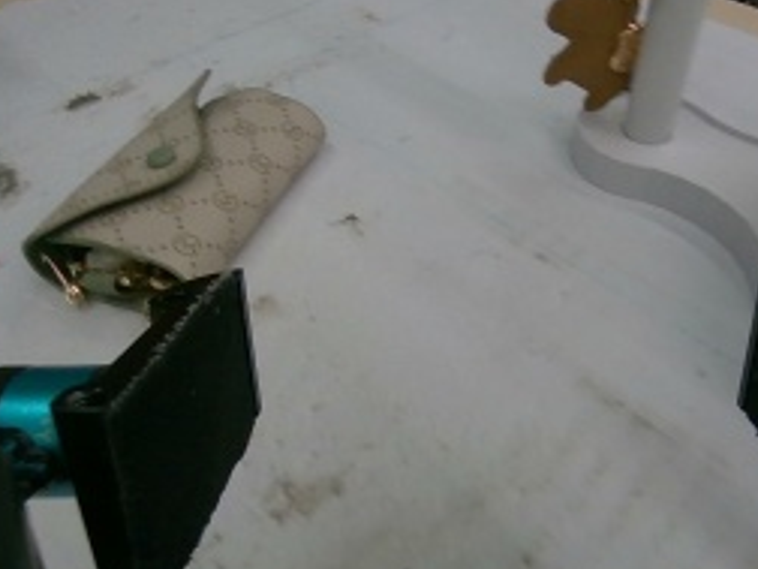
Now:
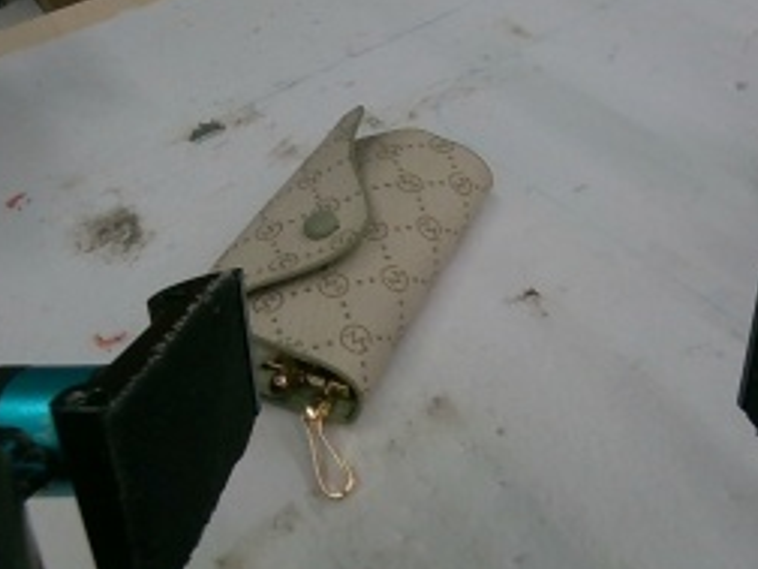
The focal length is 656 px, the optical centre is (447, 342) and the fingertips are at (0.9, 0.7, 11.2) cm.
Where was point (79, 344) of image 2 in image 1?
out of view
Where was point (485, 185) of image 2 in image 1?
[317, 134]
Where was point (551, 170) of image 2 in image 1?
[382, 125]
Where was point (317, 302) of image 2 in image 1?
[155, 217]
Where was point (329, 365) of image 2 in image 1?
[163, 264]
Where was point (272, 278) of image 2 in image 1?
[116, 198]
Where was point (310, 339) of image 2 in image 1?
[147, 244]
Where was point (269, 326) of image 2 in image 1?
[112, 235]
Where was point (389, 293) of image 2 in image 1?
[219, 211]
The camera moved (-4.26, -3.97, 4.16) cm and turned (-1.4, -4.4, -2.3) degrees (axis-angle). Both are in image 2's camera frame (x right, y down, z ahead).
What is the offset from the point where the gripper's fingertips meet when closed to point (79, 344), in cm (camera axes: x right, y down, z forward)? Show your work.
In image 1: out of view, so can't triangulate
Depth ≈ 21.1 cm
Right of the camera = (x − centre x) × depth ÷ focal length = (79 − 447) × 21.1 ÷ 656 = -11.8 cm
Down from the camera = (y − centre y) × depth ÷ focal length = (344 − 342) × 21.1 ÷ 656 = 0.1 cm
From the fingertips = (right, down, depth) − fingertips = (-11.8, 0.1, 21.1) − (0.9, 0.7, 11.2) = (-12.7, -0.6, 9.9) cm
Is that point where the fingertips would close? no
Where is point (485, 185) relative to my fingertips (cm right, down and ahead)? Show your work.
In image 1: (317, 134)
Lens distortion: small
With the camera's turn undone = (317, 134) rotated by (1.4, 4.4, 2.3) degrees = (377, 115)
Shift in x = 377 − 485 = -108 px
Pixels from centre = 377 − 447 = -70 px
Depth = (focal length × move right − pixels from centre × move ahead) ÷ shift = (656 × (-4.26) − (-70) × 4.16) ÷ (-108) = (-2794.56 − (-291.2)) ÷ (-108) = -2503.36 ÷ (-108) = 23.2 cm
Right of the camera = (x − centre x) × depth ÷ focal length = (485 − 447) × 23.2 ÷ 656 = 1.3 cm
Down from the camera = (y − centre y) × depth ÷ focal length = (185 − 342) × 23.2 ÷ 656 = -5.6 cm
From the fingertips = (right, down, depth) − fingertips = (1.3, -5.6, 23.2) − (0.9, 0.7, 11.2) = (0.4, -6.3, 12.0) cm
Is that point where the fingertips would close? no
